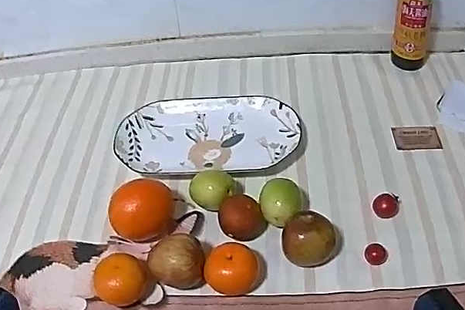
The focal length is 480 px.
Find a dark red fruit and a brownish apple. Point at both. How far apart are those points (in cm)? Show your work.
Dark red fruit: at (240, 217), depth ≈ 57.8 cm
Brownish apple: at (177, 261), depth ≈ 53.3 cm
Offset across the image ≈ 8.6 cm
Depth offset = 57.8 - 53.3 = 4.5 cm
Total distance = √(offset across the image² + depth offset²) = √(8.6² + 4.5²) = 9.7 cm
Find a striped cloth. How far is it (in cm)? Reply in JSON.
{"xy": [33, 156], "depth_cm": 75.9}
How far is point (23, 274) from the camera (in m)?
0.598
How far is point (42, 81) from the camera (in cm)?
90.8
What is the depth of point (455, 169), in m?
0.642
